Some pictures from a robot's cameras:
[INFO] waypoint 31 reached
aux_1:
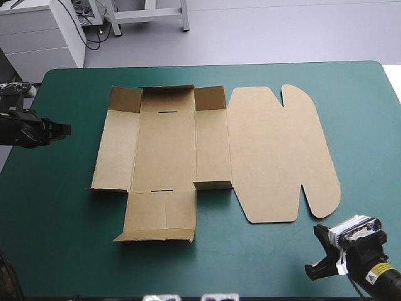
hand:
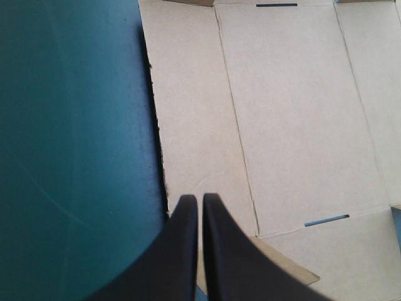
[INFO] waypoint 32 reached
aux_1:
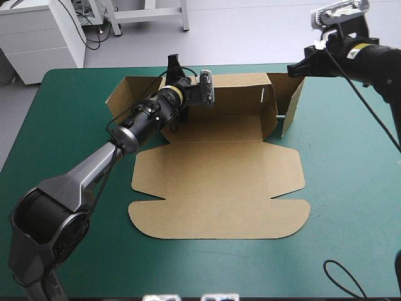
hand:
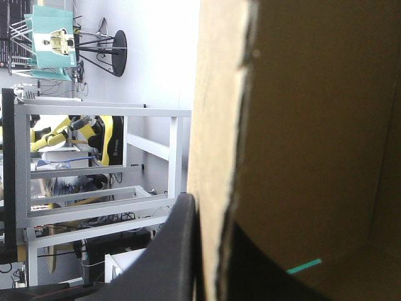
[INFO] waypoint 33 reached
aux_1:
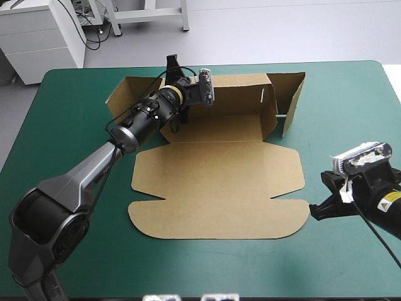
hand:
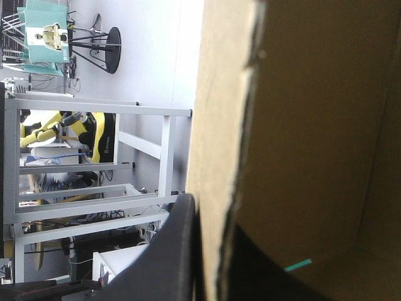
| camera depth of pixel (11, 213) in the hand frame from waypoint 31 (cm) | 28.4 |
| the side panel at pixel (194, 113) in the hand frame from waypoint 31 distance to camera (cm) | 35.1 |
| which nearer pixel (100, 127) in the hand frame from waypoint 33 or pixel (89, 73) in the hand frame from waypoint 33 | pixel (100, 127) in the hand frame from waypoint 33 |
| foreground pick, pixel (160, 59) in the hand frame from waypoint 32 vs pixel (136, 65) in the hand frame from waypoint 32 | pixel (160, 59) in the hand frame from waypoint 32 |
